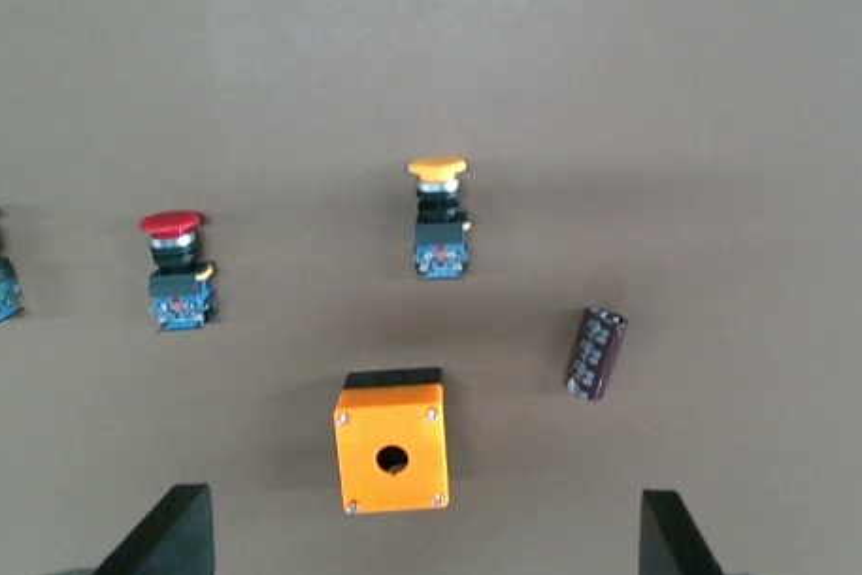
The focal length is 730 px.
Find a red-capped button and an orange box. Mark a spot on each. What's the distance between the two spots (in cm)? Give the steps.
Red-capped button: at (165, 225), depth ≈ 47.8 cm
Orange box: at (391, 442), depth ≈ 48.7 cm
Gap in the image plane ≈ 20.7 cm
Depth gap = 48.7 − 47.8 = 0.9 cm
Distance = √(gap in the image plane² + depth gap²) = √(20.7² + 0.9²) = 20.7 cm
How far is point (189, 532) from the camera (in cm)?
13.8
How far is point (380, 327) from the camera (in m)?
0.530
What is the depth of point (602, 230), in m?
0.521
